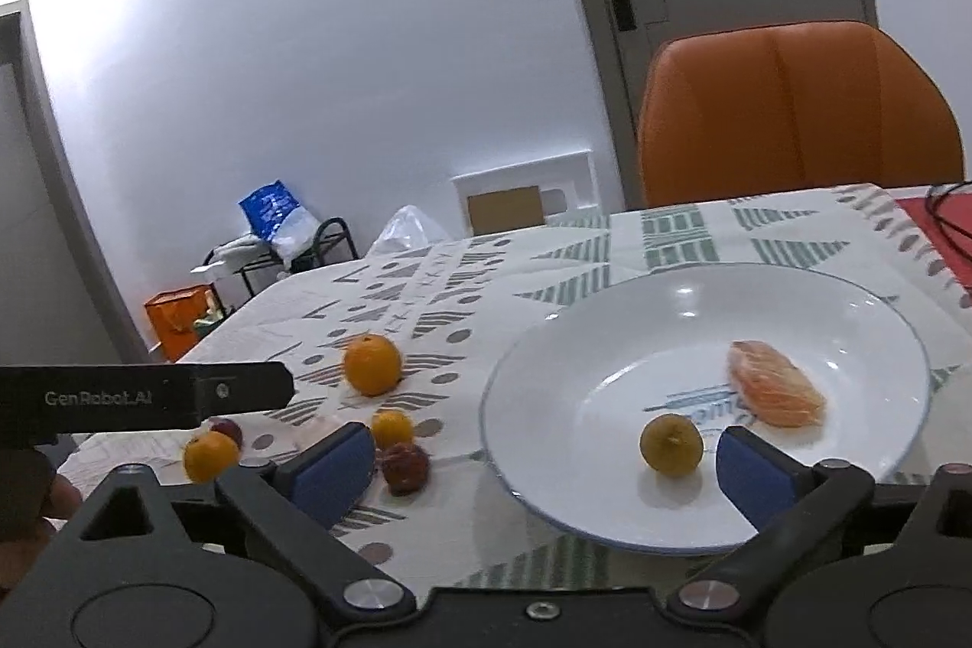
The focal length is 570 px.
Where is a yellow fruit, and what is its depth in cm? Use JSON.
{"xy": [672, 449], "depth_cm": 23.0}
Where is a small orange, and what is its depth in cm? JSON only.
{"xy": [371, 359], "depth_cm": 35.9}
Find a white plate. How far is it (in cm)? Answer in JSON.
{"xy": [570, 397], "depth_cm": 29.6}
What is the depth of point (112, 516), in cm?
6.4
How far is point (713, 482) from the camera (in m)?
0.227
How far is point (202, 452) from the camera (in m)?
0.295
